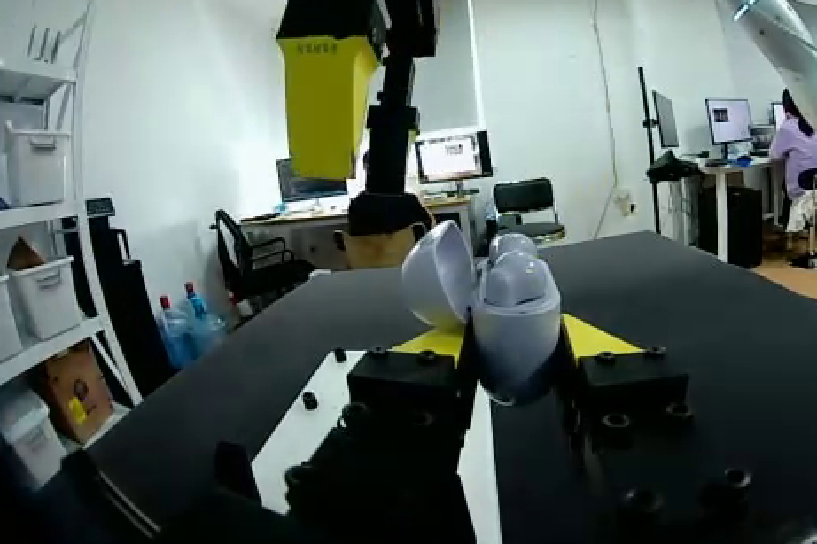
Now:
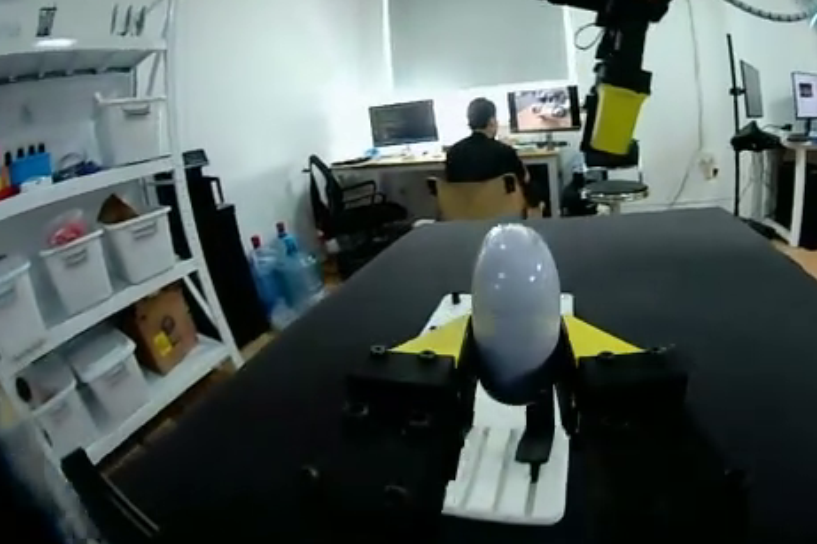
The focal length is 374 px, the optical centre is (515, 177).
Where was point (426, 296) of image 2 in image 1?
[313, 351]
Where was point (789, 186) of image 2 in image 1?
[711, 212]
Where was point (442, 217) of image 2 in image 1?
[352, 268]
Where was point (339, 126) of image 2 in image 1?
[246, 184]
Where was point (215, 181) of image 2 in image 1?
[121, 234]
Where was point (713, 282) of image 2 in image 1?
[662, 304]
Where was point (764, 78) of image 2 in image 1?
[678, 108]
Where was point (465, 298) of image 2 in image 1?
[356, 352]
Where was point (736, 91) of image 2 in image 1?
[649, 123]
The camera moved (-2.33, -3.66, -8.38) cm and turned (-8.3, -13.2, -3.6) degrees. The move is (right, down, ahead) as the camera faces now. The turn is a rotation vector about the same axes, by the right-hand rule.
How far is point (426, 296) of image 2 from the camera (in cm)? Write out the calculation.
Match in image 1: (313, 351)
Lens distortion: too large to triangulate
Depth ≈ 46.7 cm
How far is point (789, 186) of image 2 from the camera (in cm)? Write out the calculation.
Match in image 1: (711, 212)
Lens distortion: too large to triangulate
Depth ≈ 202.5 cm
